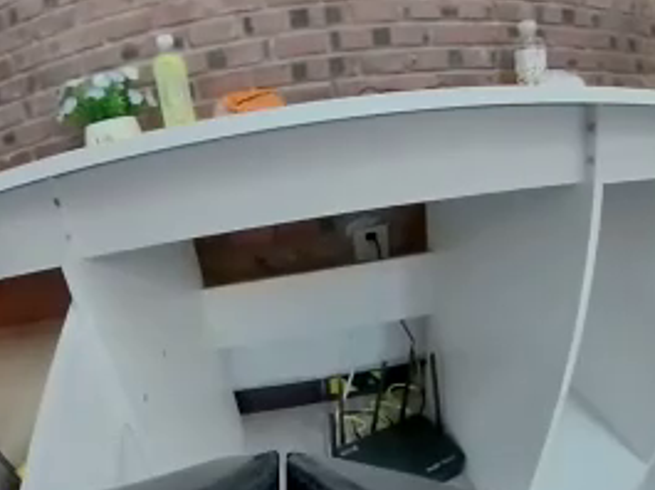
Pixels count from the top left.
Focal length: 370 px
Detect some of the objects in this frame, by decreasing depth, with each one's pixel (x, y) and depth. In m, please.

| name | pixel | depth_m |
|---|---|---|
| white wall socket | [369, 238] | 0.895 |
| black router | [418, 444] | 0.764 |
| orange object | [248, 100] | 0.706 |
| clear plastic bottle | [530, 63] | 0.684 |
| yellow-green bottle | [171, 80] | 0.676 |
| potted plant | [107, 105] | 0.668 |

